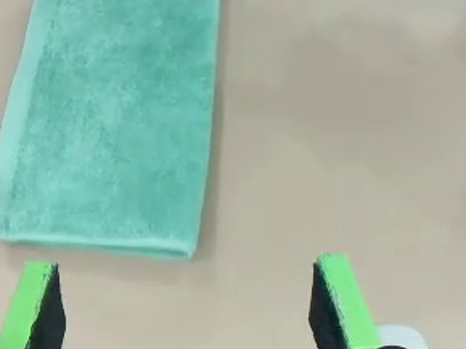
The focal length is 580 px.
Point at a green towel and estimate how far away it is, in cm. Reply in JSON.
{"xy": [100, 164], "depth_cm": 46.7}
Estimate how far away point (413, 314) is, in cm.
40.9
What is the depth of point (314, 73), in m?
0.513
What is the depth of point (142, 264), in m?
0.431
